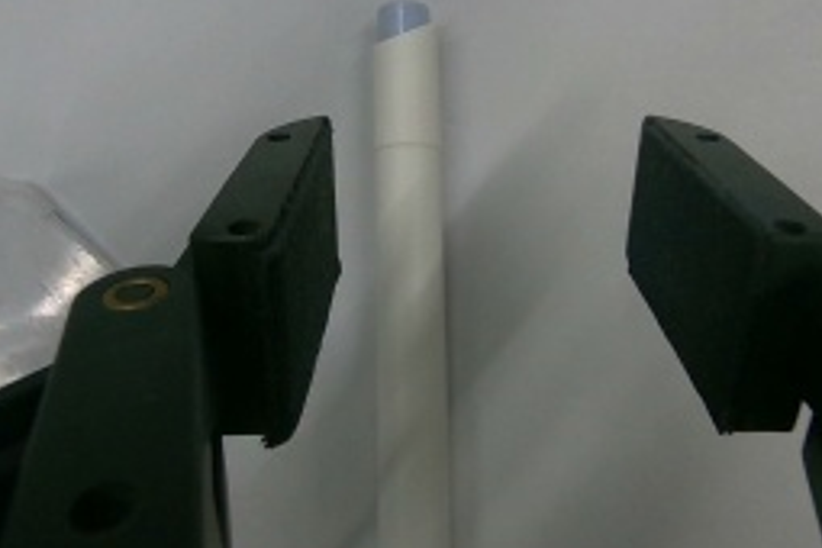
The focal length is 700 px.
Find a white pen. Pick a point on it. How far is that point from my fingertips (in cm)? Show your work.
Where the fingertips would meet: at (501, 215), depth ≈ 11.2 cm
White pen: at (411, 301), depth ≈ 13.1 cm
Forward = object depth - fingertip depth = 13.1 - 11.2 = 1.9 cm
Right of the fingertips ≈ -1.5 cm
Down from the fingertips ≈ 1.6 cm
Distance = sqrt(forward^2 + right^2 + down^2) = sqrt(1.9^2 + (-1.5)^2 + 1.6^2) = 2.9 cm
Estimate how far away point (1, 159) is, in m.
0.145
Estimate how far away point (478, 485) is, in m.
0.132
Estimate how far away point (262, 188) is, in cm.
8.5
